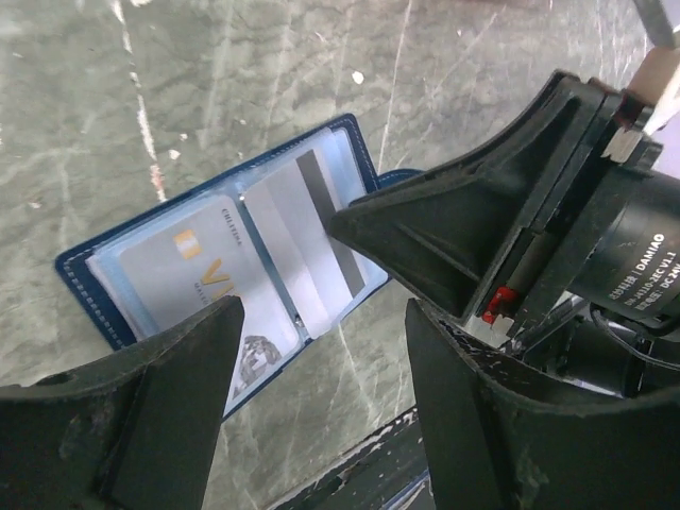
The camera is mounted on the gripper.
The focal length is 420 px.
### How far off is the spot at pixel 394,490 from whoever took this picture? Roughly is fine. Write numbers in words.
Thirty centimetres.

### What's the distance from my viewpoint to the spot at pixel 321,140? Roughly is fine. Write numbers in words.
Twenty-two centimetres.

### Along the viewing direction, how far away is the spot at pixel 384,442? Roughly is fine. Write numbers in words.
Twenty-nine centimetres.

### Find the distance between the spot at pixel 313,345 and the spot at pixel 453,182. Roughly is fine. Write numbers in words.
Twelve centimetres.

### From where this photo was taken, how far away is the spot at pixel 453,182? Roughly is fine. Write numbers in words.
Sixteen centimetres.

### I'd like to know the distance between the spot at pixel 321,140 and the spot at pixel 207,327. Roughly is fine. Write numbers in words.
Thirteen centimetres.

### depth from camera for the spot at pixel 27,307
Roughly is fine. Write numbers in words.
Fifteen centimetres.

